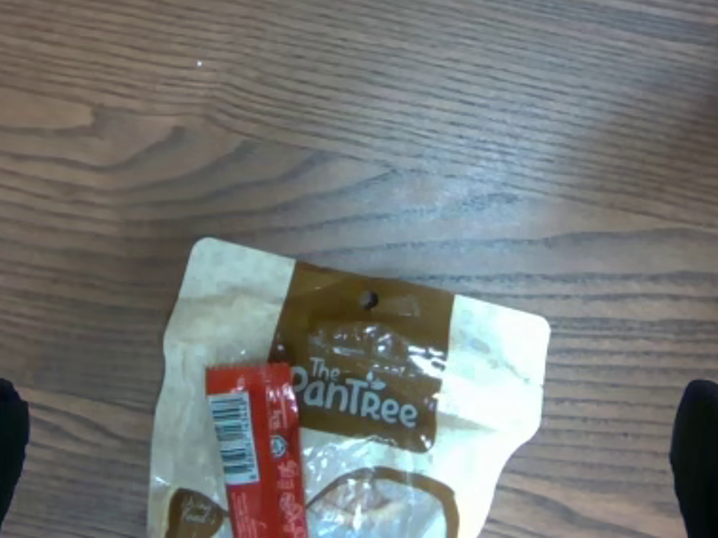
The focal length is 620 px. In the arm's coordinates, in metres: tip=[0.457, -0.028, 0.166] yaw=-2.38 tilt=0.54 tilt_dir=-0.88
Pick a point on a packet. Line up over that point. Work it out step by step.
Packet: pixel (416, 360)
Where the gripper would land: (321, 312)
Error right in the image ~ 0.039 m
Error up in the image ~ -0.019 m
Image right, in the arm's axes = (cos(yaw), sin(yaw)) = (cos(-2.38), sin(-2.38)) = (-0.724, -0.690)
Image up, in the arm's axes = (-sin(yaw), cos(yaw)) = (0.690, -0.724)
Move = error right * image right + error up * image up = 0.039 * (-0.724, -0.690) + (-0.019) * (0.690, -0.724) = (-0.041, -0.013) m
Target = tip + move = (0.457, -0.028) + (-0.041, -0.013) = (0.416, -0.041) m
Distance to move = sqrt((-0.041)**2 + (-0.013)**2) = 0.043 m
Lined up before moving (within 0.02 m)? 0.043 >= 0.02, so no
